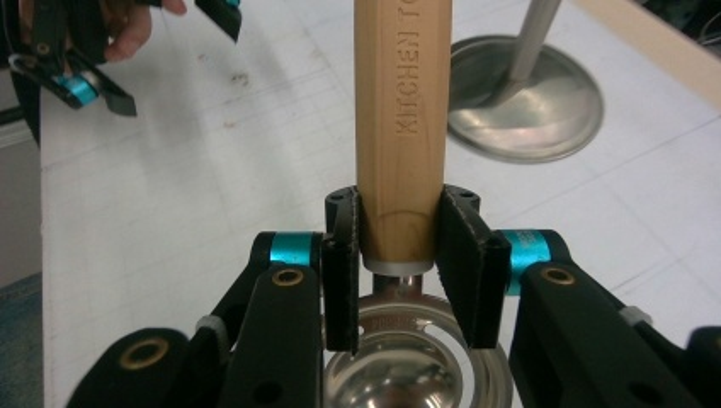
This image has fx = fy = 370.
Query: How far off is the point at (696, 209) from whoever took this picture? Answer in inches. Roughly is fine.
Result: 10 in from the camera.
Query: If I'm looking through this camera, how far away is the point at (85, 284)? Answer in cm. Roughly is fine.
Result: 24 cm.
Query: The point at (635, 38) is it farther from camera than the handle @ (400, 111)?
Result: yes
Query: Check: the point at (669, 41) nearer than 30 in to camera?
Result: yes
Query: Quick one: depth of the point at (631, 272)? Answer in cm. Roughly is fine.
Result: About 23 cm.
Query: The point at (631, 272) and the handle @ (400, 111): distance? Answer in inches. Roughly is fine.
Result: About 9 in apart.
